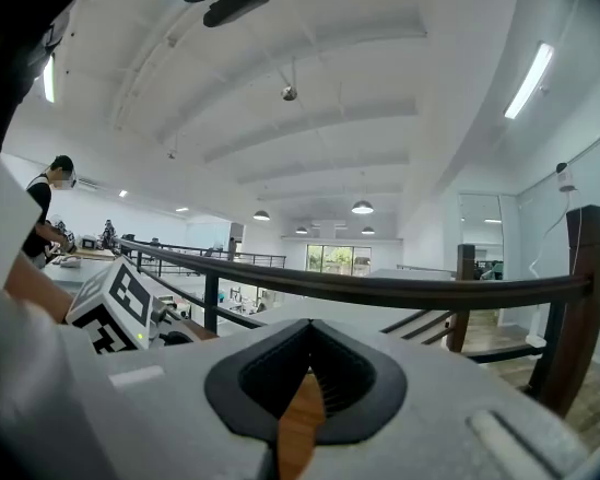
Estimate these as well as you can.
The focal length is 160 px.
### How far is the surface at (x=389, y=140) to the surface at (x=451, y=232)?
2.30m.

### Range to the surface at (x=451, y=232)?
2.13m.

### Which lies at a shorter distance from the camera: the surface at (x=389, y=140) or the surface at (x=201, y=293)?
The surface at (x=389, y=140).

